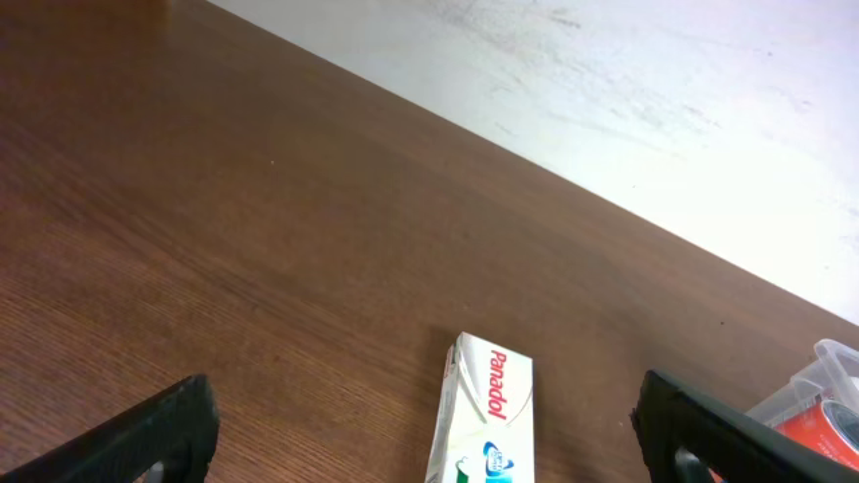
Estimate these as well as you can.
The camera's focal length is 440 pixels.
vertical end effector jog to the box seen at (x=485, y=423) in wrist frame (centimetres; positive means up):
-12.0
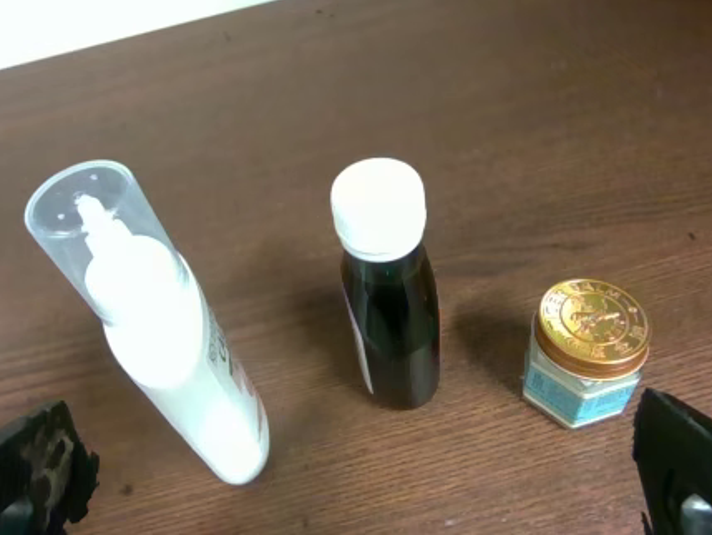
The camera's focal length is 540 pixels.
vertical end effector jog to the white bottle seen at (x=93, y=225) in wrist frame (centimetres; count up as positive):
1.5
